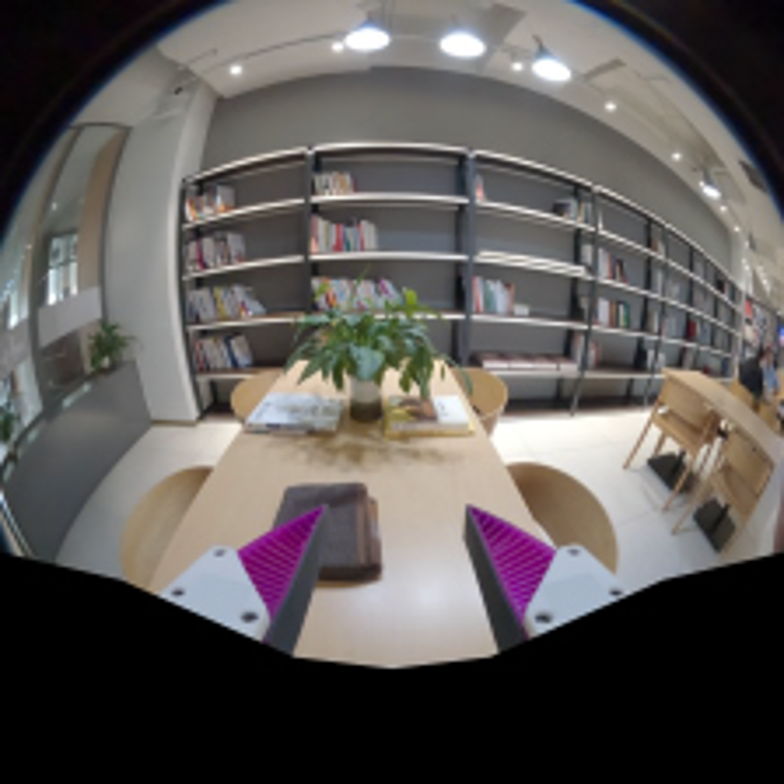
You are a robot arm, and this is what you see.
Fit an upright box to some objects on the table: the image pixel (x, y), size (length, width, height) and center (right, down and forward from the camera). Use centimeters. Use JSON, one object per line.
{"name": "dark brown folded cloth", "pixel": [351, 551], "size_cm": [18.1, 16.5, 5.5], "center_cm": [-11.1, 22.7, 45.2]}

